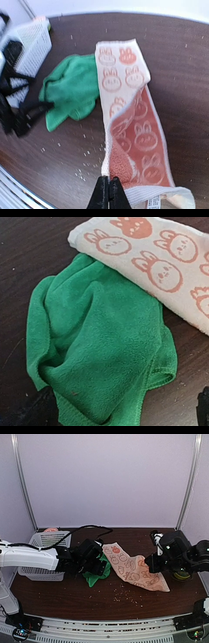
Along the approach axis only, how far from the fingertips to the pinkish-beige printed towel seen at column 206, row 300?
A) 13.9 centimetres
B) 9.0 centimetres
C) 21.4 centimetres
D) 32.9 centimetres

A

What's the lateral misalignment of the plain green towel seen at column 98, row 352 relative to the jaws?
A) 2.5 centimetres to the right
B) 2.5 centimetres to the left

B

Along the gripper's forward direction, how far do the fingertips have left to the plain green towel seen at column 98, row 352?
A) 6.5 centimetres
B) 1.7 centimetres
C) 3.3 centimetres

A

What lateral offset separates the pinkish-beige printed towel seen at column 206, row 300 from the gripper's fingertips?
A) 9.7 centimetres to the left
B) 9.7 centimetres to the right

B

